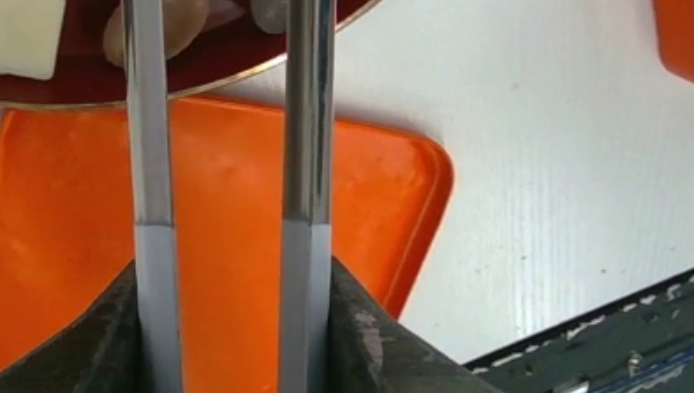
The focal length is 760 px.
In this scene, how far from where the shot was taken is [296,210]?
4.13 inches

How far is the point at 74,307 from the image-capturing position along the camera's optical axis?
29.0cm

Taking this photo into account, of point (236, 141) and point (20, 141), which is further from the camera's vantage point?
point (236, 141)

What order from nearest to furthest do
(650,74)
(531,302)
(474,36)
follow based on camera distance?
(474,36) → (650,74) → (531,302)

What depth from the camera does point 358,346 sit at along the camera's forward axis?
0.318 feet

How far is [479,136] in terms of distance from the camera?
339 mm

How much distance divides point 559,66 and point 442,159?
66 mm

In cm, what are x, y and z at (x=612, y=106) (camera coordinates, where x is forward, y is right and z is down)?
(36.4, 11.9, -4.1)

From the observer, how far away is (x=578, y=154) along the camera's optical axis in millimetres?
369

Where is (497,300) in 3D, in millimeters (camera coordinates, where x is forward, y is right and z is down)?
(397, 74, 52)

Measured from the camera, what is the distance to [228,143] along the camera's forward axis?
0.281m

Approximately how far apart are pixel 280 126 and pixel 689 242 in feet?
0.864

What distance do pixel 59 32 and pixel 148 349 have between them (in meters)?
0.158

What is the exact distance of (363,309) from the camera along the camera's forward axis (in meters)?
0.113

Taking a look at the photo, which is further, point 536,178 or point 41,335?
point 536,178

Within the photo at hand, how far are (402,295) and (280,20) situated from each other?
153mm

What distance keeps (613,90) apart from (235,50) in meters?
0.191

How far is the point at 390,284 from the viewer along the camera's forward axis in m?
0.355

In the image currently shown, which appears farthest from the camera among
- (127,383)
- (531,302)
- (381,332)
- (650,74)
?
(531,302)

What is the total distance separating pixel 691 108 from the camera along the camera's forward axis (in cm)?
38.6

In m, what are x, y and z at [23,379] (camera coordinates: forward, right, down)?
(0.082, -0.036, 0.021)

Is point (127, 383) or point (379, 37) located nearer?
point (127, 383)

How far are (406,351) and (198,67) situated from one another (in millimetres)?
168
